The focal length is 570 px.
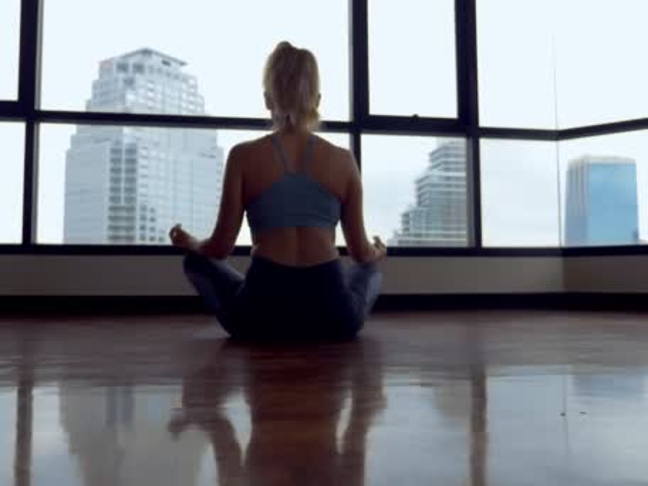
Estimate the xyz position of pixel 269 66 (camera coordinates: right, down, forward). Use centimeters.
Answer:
(-17, -55, 177)

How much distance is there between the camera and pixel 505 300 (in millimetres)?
3972

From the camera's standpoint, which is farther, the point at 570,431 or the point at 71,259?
the point at 71,259

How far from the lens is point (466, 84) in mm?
4097

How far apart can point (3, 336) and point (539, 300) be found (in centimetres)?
333

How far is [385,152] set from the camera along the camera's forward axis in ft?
13.3

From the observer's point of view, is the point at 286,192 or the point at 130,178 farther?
the point at 130,178

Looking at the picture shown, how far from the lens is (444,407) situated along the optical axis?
86 centimetres

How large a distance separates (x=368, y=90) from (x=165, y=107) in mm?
1402

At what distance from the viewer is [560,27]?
164 inches

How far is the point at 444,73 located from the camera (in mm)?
4154

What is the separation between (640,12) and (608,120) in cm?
76

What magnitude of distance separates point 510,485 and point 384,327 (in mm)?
1964

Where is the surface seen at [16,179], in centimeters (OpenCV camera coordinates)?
(-197, -40, 361)

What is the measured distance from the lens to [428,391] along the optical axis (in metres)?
0.99

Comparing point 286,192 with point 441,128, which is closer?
point 286,192

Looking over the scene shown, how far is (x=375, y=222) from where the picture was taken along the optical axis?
4.03 m

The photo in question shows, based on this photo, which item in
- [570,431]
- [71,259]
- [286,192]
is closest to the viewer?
[570,431]

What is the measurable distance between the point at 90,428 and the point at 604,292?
3.88 m

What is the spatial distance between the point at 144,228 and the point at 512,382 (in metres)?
3.06

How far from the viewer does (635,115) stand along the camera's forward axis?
12.9ft

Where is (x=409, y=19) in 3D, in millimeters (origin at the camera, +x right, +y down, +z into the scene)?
(625, -1627, 4128)

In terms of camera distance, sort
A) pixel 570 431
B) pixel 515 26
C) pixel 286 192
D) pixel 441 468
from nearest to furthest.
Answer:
pixel 441 468, pixel 570 431, pixel 286 192, pixel 515 26
